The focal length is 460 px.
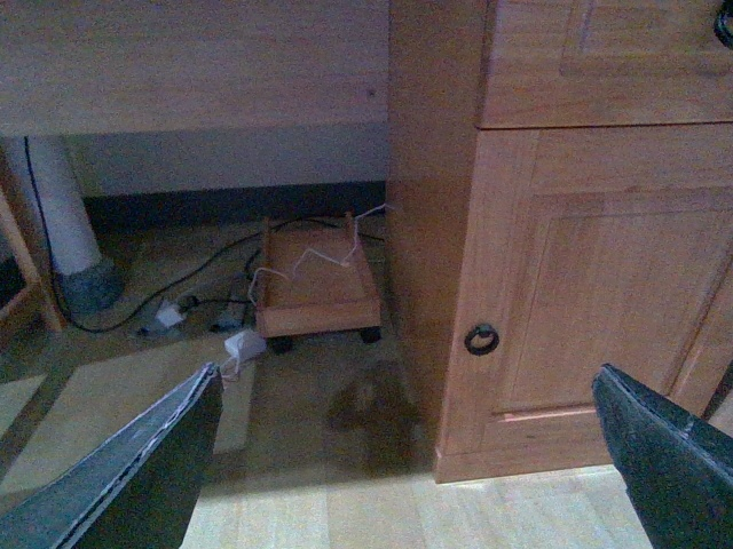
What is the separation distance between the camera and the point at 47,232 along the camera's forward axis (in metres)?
0.98

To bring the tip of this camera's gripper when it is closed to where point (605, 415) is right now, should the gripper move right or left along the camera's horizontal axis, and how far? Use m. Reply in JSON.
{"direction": "right", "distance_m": 0.044}

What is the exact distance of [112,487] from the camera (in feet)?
0.21

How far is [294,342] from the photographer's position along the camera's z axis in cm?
103.0

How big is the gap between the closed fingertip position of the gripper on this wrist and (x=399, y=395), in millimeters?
788

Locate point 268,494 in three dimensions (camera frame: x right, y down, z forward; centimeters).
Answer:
(-14.8, 32.3, 68.0)

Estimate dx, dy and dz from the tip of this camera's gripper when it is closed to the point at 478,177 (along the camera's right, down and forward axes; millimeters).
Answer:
(95, -117, 320)

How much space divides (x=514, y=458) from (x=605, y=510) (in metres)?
0.17

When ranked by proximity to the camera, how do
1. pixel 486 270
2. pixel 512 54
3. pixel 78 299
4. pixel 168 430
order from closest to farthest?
pixel 168 430
pixel 512 54
pixel 486 270
pixel 78 299

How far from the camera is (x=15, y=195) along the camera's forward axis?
0.91 m

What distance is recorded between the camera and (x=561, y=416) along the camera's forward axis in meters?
0.61

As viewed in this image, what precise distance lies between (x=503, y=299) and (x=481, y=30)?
10.50 inches

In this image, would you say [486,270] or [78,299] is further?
[78,299]

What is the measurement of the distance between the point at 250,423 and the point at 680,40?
0.79m

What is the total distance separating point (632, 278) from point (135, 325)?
3.521 ft

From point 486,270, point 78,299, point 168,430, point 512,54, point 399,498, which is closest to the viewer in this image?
point 168,430

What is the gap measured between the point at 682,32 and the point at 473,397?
0.43 meters

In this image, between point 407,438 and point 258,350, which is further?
point 258,350

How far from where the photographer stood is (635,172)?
432mm

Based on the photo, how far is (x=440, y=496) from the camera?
67.4cm

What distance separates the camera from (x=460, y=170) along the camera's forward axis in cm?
44.9

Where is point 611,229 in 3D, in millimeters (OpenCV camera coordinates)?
(251, -52, 466)

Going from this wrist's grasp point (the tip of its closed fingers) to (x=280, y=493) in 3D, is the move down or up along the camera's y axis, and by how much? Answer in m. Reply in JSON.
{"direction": "down", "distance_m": 0.299}

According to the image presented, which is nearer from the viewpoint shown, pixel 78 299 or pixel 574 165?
pixel 574 165

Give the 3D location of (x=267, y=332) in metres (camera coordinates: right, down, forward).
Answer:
(-0.196, 0.103, 0.900)

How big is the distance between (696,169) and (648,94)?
10.0 cm

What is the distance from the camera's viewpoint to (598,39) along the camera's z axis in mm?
370
